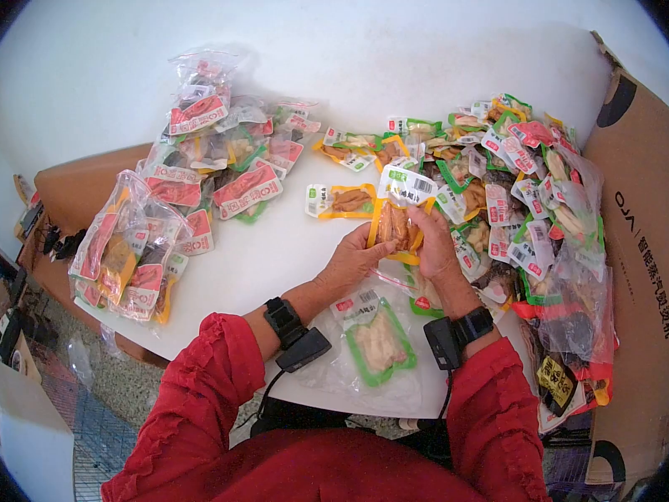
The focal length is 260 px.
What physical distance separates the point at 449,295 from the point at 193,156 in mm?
532

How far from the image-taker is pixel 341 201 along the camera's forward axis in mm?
468

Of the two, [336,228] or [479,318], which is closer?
[479,318]

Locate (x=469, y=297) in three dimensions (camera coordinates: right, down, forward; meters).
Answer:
(0.175, 0.061, 0.298)

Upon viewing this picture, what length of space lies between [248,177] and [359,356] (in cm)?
38.6

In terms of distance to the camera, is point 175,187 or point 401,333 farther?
point 175,187

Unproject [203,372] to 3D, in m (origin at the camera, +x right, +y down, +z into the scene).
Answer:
(-0.152, 0.140, 0.245)

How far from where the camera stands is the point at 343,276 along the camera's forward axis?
33.1cm

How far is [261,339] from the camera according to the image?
11.61 inches

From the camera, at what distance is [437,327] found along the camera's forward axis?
11.67 inches

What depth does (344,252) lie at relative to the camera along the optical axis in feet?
1.14

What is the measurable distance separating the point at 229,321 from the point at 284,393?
12.1cm

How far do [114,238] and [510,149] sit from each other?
729 mm

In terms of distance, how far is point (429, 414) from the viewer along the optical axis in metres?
0.27

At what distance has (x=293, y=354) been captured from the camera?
0.30 meters

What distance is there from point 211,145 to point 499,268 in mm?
594

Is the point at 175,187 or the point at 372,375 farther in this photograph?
the point at 175,187

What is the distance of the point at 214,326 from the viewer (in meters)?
0.28

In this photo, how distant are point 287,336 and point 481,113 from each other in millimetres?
547

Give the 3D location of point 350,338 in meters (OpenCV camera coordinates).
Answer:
(0.022, 0.119, 0.335)

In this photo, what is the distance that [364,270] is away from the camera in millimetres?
339
